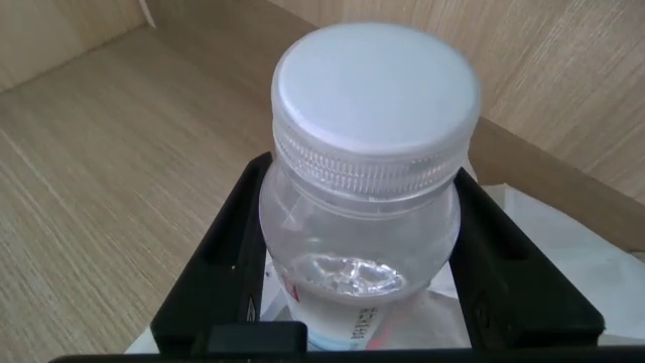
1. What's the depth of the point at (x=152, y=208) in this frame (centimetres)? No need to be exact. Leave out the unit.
27
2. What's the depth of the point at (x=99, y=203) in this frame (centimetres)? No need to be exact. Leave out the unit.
28
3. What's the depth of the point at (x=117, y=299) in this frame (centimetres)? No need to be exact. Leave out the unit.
23
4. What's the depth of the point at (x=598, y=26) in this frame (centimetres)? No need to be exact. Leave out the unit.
22
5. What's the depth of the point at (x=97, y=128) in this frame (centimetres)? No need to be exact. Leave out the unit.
32
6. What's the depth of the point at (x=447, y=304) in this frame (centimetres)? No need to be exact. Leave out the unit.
23
